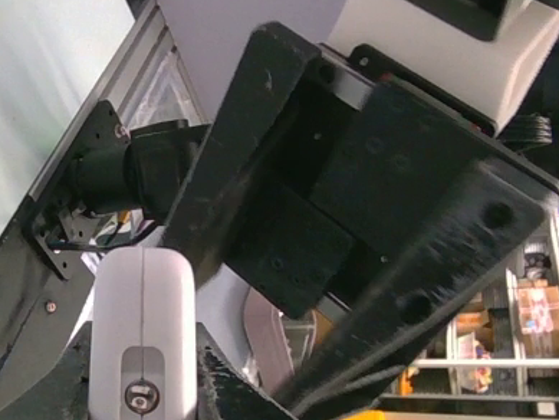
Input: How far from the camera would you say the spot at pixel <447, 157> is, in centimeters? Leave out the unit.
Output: 18.8
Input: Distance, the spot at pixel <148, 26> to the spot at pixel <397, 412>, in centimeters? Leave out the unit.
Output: 358.9
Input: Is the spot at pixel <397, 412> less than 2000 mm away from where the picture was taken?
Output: no
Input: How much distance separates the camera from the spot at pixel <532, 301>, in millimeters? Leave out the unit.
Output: 4173
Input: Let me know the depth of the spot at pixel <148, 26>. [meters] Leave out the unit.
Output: 0.762
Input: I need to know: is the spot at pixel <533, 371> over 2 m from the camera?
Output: yes
